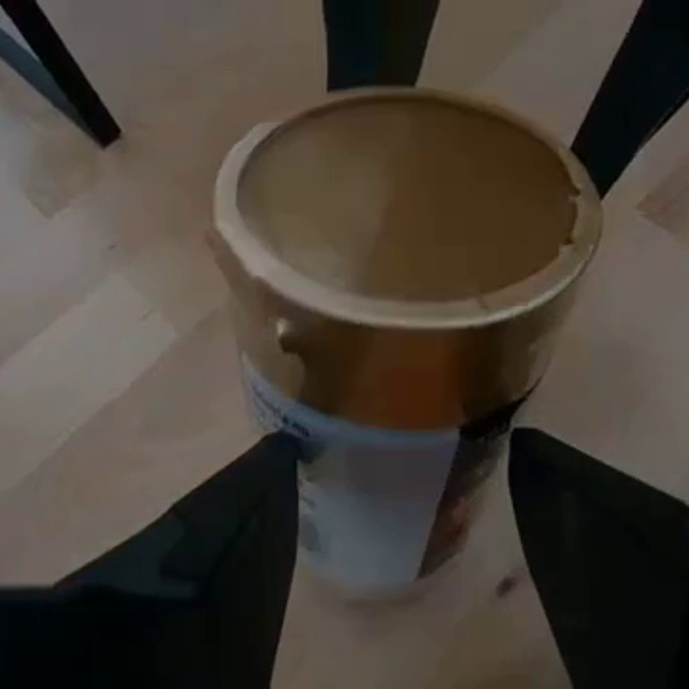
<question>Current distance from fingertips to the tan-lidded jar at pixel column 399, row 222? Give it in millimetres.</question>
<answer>45 mm</answer>
